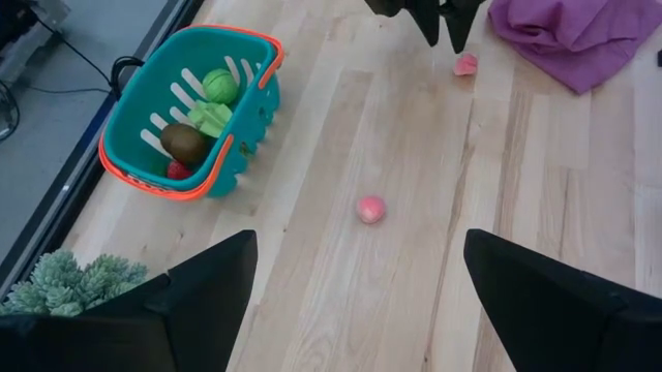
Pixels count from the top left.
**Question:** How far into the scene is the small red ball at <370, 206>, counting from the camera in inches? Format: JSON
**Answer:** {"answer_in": 15.2}

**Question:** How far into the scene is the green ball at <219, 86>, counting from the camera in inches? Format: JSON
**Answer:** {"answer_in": 18.5}

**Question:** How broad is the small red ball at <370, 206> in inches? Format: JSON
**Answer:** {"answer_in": 1.3}

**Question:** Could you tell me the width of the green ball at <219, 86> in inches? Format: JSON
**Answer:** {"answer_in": 1.7}

